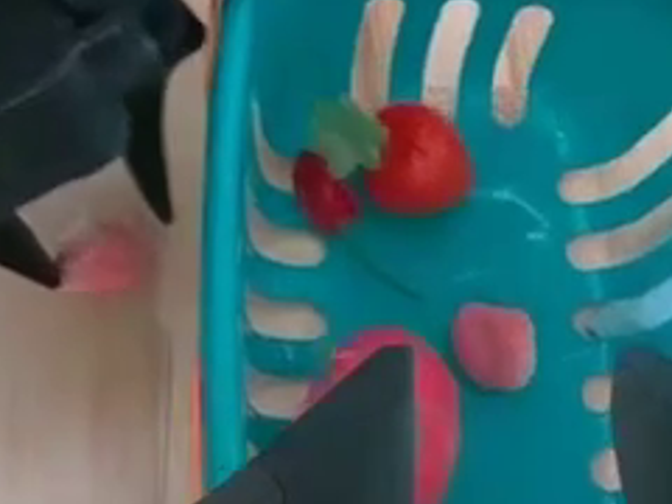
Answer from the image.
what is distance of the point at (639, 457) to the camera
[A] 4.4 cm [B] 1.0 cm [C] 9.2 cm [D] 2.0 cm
[C] 9.2 cm

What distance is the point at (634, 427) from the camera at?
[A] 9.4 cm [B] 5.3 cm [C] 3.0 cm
[A] 9.4 cm

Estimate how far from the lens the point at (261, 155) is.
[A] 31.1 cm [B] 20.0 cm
[A] 31.1 cm

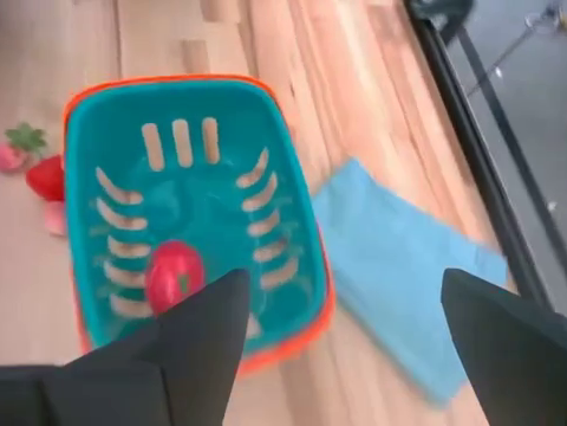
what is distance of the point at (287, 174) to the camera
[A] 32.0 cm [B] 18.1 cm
[A] 32.0 cm

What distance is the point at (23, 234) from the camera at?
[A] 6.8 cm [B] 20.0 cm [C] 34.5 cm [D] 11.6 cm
[C] 34.5 cm

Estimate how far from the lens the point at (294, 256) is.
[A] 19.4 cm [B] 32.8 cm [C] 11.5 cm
[B] 32.8 cm

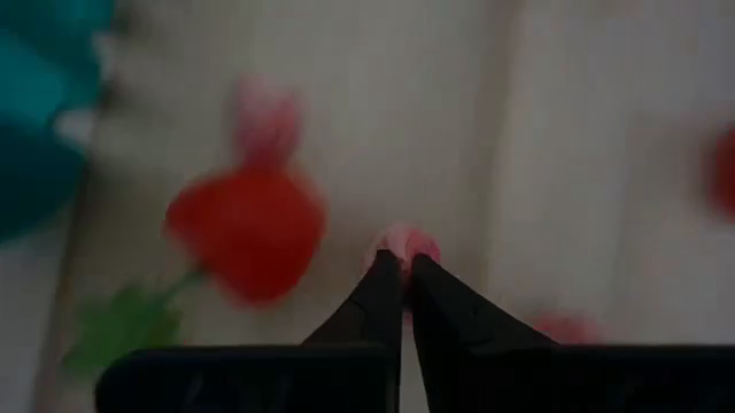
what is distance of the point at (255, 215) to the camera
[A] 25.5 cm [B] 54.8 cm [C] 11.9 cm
[C] 11.9 cm

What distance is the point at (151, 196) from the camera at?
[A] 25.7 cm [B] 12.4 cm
[B] 12.4 cm

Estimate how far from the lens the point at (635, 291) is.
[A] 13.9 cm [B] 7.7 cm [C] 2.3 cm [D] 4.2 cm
[A] 13.9 cm

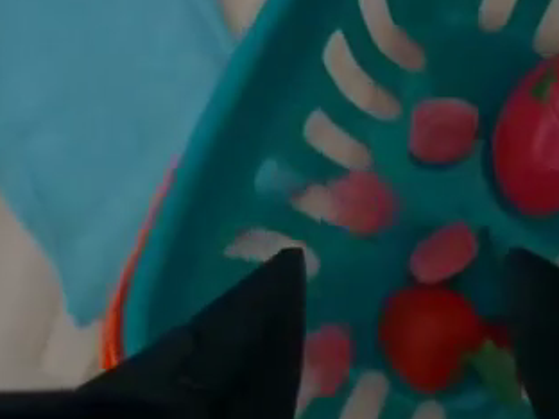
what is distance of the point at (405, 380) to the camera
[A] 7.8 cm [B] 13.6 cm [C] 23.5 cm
[C] 23.5 cm

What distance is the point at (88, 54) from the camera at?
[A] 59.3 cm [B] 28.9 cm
[B] 28.9 cm

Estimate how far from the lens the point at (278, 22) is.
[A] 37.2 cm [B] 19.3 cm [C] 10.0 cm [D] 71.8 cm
[B] 19.3 cm

